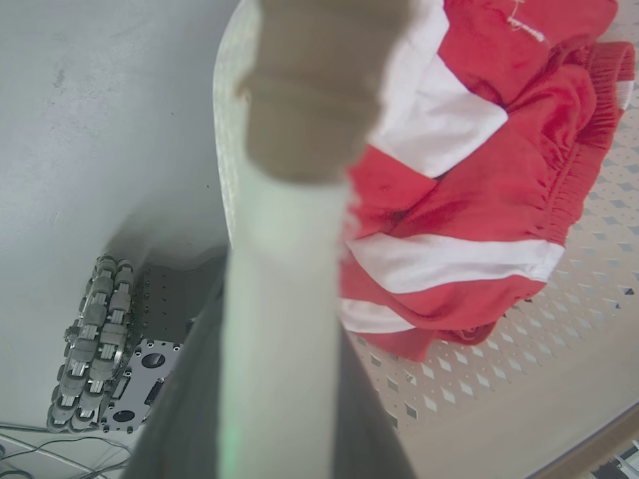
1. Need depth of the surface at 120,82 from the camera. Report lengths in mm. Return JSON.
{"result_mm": 324}
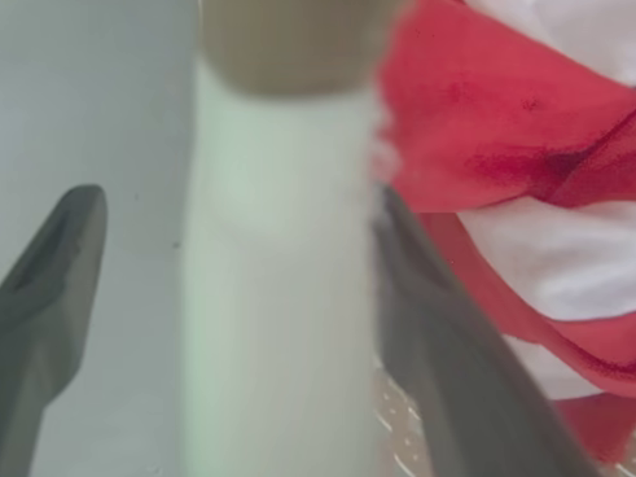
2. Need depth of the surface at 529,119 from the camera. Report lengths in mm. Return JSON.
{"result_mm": 170}
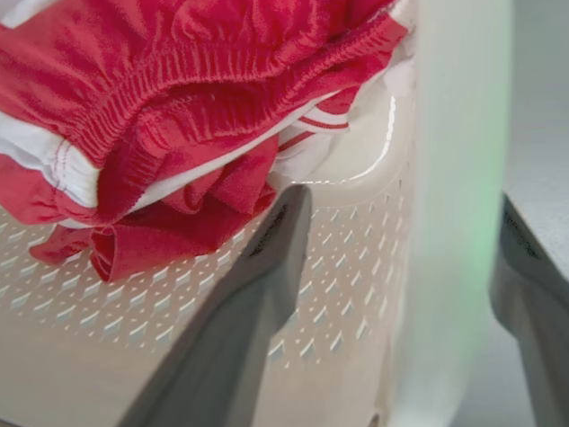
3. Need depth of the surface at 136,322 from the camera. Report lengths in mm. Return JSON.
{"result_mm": 224}
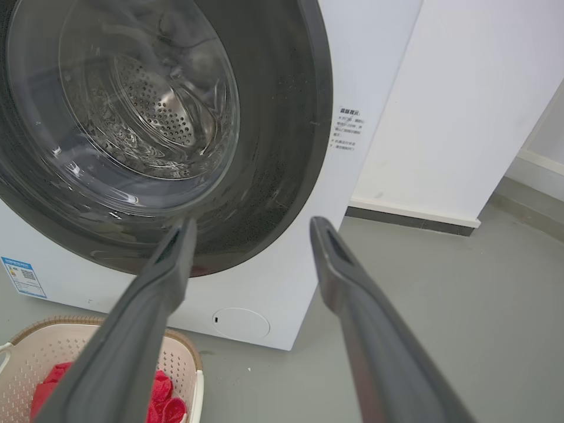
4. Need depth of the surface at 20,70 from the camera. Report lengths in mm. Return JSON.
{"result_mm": 323}
